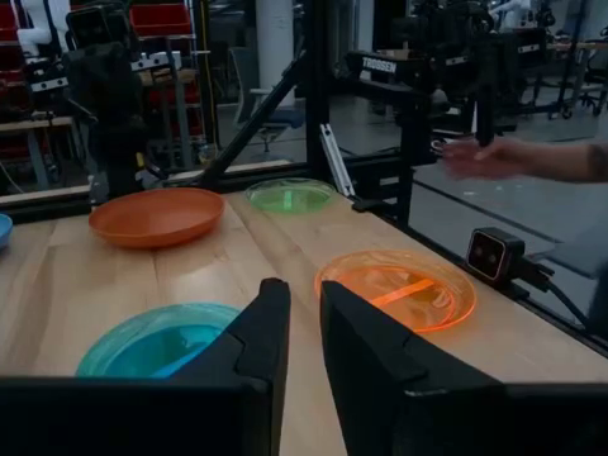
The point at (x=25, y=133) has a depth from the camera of 249.4cm.
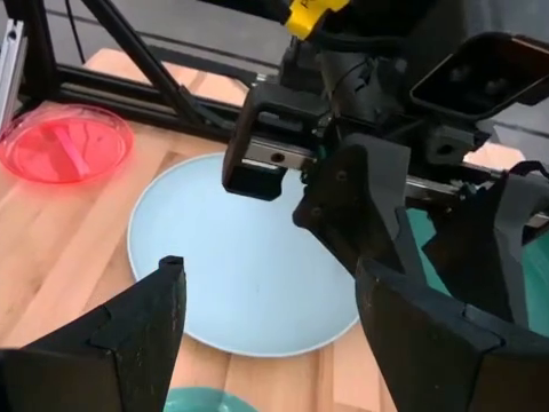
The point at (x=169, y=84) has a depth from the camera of 46.5cm.
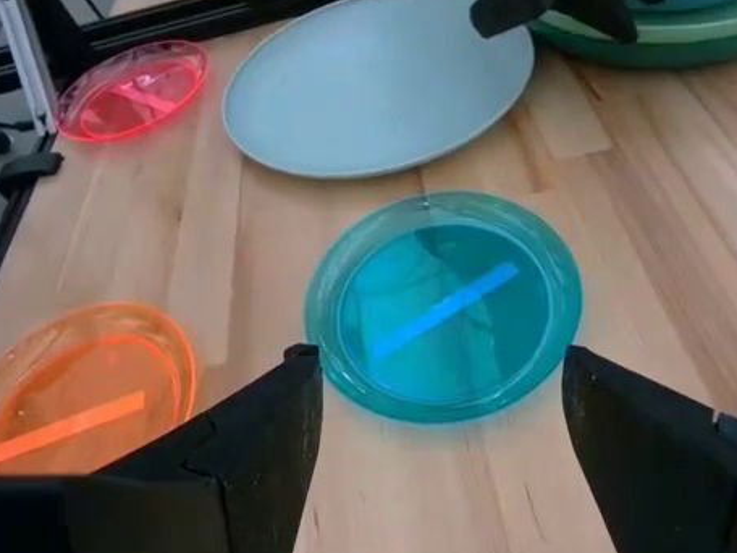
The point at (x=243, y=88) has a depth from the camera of 46.7cm.
